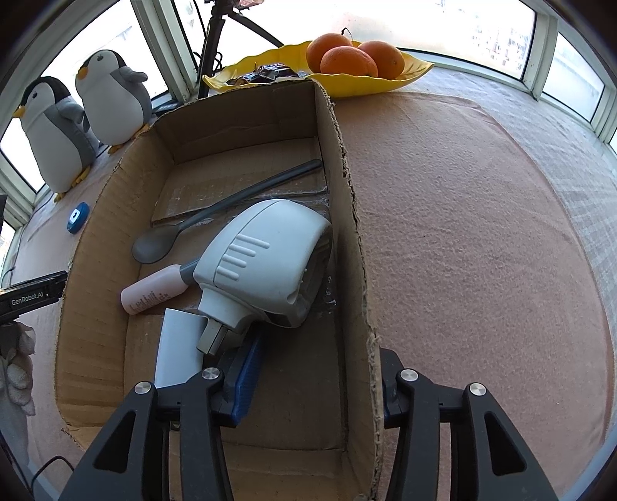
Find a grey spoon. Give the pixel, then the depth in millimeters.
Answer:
[156, 244], 161 millimeters

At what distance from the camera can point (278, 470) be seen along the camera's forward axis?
9.4 centimetres

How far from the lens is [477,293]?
126 millimetres

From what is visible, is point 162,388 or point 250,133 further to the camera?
point 250,133

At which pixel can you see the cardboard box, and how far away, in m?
[347,192], 0.095 m

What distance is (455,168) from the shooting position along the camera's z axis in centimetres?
17.2

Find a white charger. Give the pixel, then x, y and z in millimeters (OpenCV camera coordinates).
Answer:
(179, 351), at (-62, 40, 98)

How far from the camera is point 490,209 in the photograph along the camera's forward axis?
0.496 ft

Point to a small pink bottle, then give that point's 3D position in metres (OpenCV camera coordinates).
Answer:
(152, 295), at (-0.100, 0.018, 0.129)

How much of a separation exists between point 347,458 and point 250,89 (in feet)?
0.860

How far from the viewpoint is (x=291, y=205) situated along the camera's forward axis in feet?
0.346

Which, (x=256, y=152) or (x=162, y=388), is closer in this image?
(x=162, y=388)

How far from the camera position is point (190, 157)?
20.4 centimetres

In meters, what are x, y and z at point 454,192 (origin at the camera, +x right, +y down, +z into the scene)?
(0.119, -0.062, 0.161)

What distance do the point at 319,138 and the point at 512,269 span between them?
19.0cm

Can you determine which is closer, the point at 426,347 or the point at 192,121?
the point at 426,347

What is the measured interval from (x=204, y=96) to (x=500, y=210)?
1.322ft

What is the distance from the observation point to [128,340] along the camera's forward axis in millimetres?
132

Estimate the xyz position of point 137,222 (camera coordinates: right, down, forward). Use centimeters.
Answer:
(-14.2, -3.8, 16.0)

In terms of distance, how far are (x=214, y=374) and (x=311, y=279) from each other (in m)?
0.062

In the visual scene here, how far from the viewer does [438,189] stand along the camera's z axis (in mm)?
163
